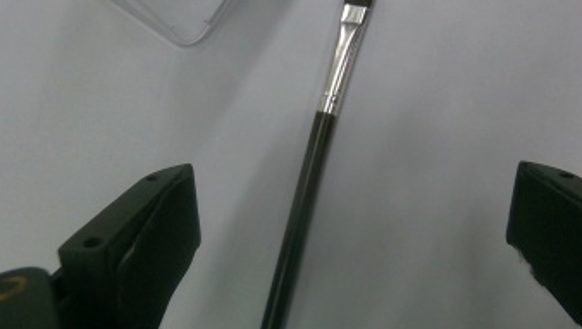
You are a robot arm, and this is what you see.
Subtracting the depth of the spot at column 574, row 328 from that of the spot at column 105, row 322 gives -6.3 centimetres.
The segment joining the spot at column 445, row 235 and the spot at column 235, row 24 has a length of 10.9 centimetres.
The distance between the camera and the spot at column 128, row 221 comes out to 6.8 centimetres.
